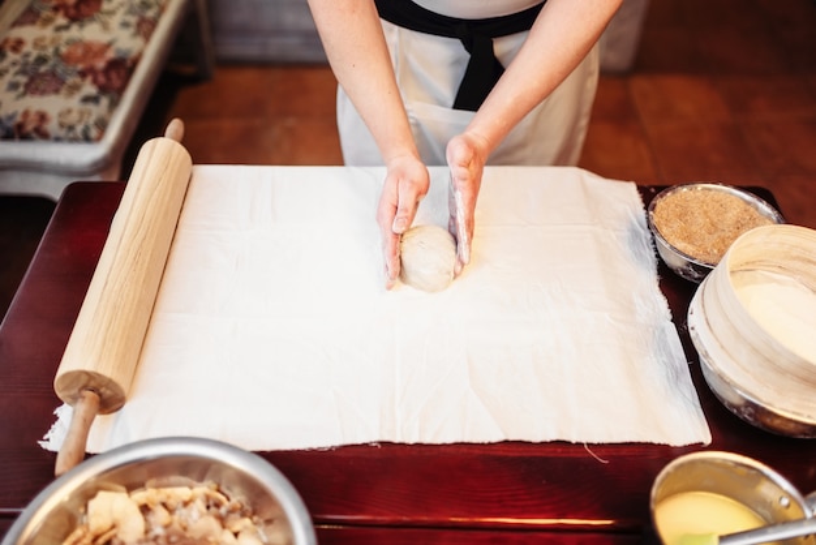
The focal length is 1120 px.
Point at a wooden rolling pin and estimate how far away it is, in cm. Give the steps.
Location: (121, 291)
Endpoints: (61, 473), (176, 119)
Size in the image = sqrt((176 - 61)^2 + (473 - 119)^2) = 372 px
True size: about 46.5 cm
Depth = focal length * true size / size in the image = 1120 * 46.5 / 372 = 140.0 cm
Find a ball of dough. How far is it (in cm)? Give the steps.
Location: (428, 257)
Endpoints: (426, 226), (429, 291)
Size in the image = sqrt((429 - 426)^2 + (291 - 226)^2) = 65 px
True size: about 8.5 cm
Depth = focal length * true size / size in the image = 1120 * 8.5 / 65 = 146.5 cm
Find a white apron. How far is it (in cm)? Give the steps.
Location: (442, 123)
Endpoints: (338, 94), (588, 112)
Size in the image = sqrt((588 - 338)^2 + (112 - 94)^2) = 251 px
True size: about 40.9 cm
Depth = focal length * true size / size in the image = 1120 * 40.9 / 251 = 182.5 cm
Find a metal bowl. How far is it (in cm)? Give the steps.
Location: (683, 258)
Endpoints: (658, 253), (752, 193)
Size in the image = sqrt((752 - 658)^2 + (253 - 193)^2) = 112 px
True size: about 14.7 cm
Depth = focal length * true size / size in the image = 1120 * 14.7 / 112 = 147.0 cm
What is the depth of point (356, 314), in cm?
144.2
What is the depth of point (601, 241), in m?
1.562
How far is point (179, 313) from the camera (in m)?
1.441
